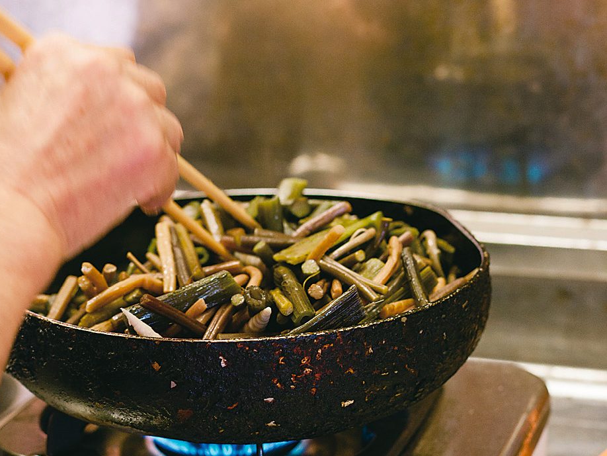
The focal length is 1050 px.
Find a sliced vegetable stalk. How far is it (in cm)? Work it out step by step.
Position in the image: (190, 296)
Edge pixels: (138, 318), (235, 280)
Size in pixels = √((235 − 138)² + (318 − 280)²) = 104 px
True size ≈ 5.8 cm
Depth = focal length × true size / size in pixels = 1050 × 5.8 / 104 = 58.6 cm
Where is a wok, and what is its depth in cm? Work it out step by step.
Position in the image: (255, 364)
Edge pixels: (18, 379), (481, 332)
Size in pixels = √((481 − 18)² + (379 − 332)²) = 465 px
True size ≈ 23.3 cm
Depth = focal length × true size / size in pixels = 1050 × 23.3 / 465 = 52.6 cm
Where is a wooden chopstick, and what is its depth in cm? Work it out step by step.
Position in the image: (214, 192)
Edge pixels: (177, 161), (256, 228)
Size in pixels = √((256 − 177)² + (228 − 161)²) = 104 px
True size ≈ 6.4 cm
Depth = focal length × true size / size in pixels = 1050 × 6.4 / 104 = 64.6 cm
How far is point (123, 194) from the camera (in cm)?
47.2
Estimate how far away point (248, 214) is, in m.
0.711
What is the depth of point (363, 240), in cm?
65.1
